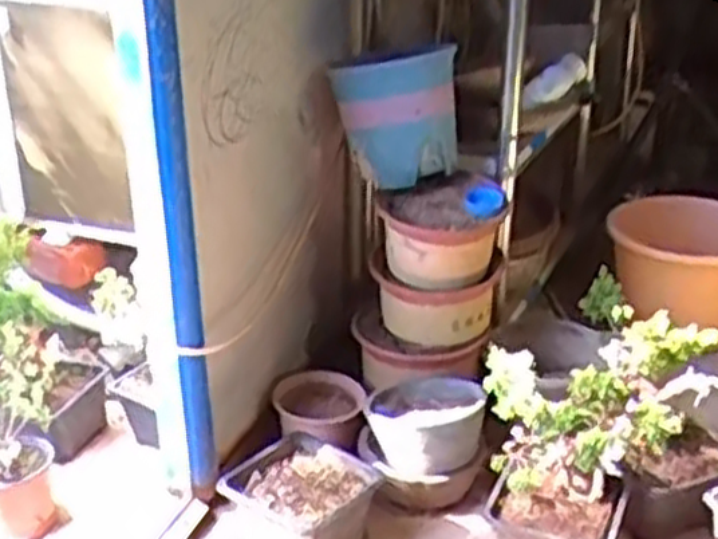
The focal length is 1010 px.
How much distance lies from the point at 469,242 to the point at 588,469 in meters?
0.389

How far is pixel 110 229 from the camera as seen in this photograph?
7.151 feet

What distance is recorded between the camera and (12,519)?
1.543 metres

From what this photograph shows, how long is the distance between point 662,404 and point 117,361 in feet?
3.844

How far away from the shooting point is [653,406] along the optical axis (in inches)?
57.01

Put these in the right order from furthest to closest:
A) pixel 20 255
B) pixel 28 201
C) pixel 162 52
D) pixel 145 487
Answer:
pixel 28 201 > pixel 20 255 > pixel 145 487 > pixel 162 52

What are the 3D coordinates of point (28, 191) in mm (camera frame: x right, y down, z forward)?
(-751, -178, 2301)

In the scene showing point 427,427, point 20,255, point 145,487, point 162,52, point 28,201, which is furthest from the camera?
point 28,201

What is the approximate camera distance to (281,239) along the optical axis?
1.588 metres

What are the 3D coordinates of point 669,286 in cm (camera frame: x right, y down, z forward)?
(64.5, 3.5, 211.5)

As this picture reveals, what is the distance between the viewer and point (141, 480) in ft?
5.223

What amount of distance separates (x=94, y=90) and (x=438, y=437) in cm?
107.3

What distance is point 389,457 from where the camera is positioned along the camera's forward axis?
1.507 metres

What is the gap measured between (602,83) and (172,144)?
40.10 inches

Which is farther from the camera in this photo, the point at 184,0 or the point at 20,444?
the point at 20,444

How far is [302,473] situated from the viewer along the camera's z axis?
4.829ft

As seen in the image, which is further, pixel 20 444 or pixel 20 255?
pixel 20 255

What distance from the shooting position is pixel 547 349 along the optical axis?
1.759m

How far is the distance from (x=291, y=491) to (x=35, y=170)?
1.151 meters

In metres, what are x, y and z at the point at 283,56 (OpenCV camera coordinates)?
(-0.115, -0.321, 1.534)

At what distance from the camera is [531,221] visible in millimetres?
2040

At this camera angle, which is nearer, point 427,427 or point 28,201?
point 427,427

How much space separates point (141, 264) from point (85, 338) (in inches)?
28.10
